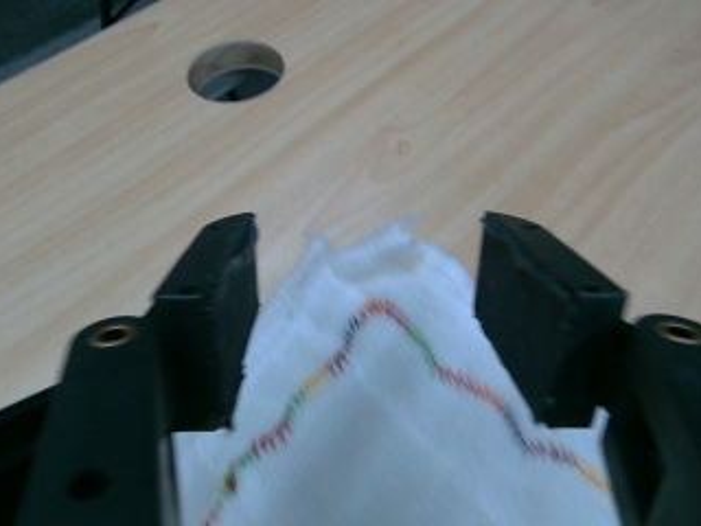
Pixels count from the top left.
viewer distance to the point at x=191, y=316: 7.2 centimetres
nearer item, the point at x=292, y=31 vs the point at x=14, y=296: the point at x=14, y=296
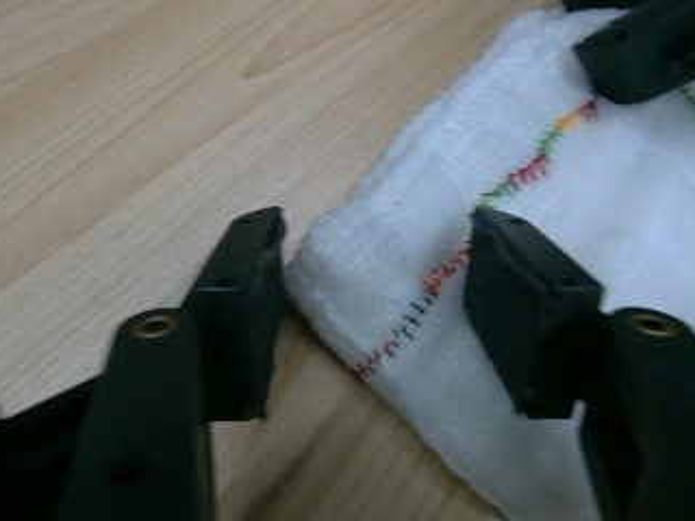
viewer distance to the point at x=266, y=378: 7.9 centimetres
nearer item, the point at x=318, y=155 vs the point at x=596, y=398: the point at x=596, y=398
